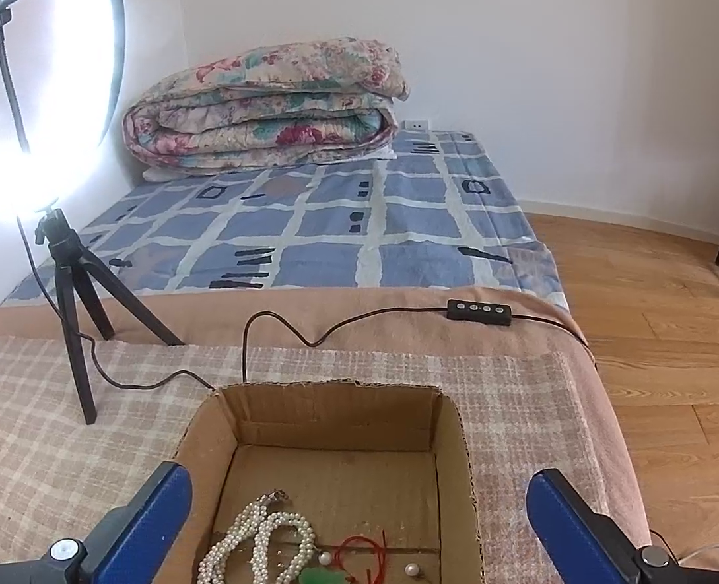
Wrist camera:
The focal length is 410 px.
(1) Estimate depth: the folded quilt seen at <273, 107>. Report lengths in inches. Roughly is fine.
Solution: It's roughly 36 inches from the lens.
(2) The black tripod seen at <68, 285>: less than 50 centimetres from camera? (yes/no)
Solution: yes
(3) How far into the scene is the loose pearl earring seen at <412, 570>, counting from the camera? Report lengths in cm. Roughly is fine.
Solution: Close to 20 centimetres.
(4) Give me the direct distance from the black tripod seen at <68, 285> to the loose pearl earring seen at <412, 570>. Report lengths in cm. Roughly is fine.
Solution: Somewhere around 37 centimetres.
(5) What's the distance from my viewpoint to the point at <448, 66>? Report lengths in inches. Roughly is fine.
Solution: Its depth is about 49 inches.
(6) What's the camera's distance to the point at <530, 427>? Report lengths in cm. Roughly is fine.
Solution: 29 centimetres or so.
